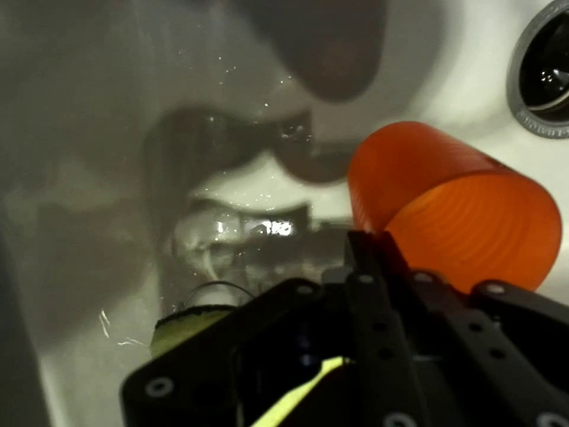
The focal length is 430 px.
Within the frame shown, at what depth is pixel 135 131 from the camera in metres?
0.31

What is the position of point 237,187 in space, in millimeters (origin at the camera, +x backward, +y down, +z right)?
(-337, -21, -36)

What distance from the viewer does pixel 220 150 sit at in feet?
1.07

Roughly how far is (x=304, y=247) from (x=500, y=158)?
6.99 inches

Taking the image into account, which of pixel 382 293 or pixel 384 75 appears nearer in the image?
pixel 382 293

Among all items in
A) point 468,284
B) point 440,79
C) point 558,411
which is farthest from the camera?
point 440,79

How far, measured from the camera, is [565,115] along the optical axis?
35.8cm

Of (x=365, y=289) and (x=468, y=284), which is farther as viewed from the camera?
(x=468, y=284)

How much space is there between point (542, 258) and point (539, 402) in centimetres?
11.5

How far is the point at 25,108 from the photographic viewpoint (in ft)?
0.98

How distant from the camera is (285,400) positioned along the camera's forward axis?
0.12 metres

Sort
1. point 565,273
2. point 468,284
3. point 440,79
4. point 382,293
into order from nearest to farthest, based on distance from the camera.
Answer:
1. point 382,293
2. point 468,284
3. point 440,79
4. point 565,273

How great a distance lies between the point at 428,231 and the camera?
213mm

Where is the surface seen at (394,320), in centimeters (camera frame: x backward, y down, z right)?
(-10.0, 2.5, 2.5)

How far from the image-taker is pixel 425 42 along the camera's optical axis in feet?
1.03

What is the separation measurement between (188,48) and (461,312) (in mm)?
258

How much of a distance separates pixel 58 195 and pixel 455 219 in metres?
0.27

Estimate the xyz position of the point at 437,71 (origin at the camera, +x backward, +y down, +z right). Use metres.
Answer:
(-0.324, -0.106, 0.114)

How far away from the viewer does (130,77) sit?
0.30m

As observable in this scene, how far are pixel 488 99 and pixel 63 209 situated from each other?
1.097 ft

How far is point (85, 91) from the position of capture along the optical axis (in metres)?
0.30

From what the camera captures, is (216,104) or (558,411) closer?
(558,411)

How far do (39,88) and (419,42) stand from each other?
26.6cm
